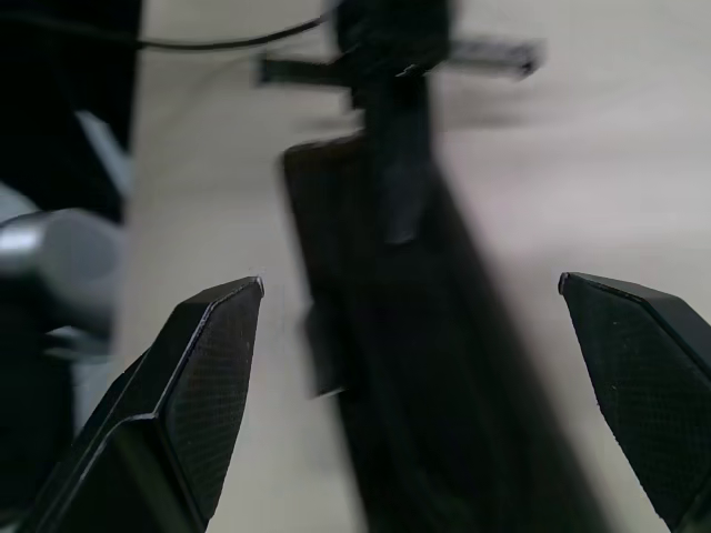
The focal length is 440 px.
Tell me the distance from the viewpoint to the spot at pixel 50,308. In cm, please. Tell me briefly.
It's about 35.6 cm away.
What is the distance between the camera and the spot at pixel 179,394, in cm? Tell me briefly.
I'd estimate 6.2 cm.
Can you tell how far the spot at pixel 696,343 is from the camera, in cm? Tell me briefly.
It's 6.5 cm away.
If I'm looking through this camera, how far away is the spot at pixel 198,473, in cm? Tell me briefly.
Somewhere near 6.6 cm.
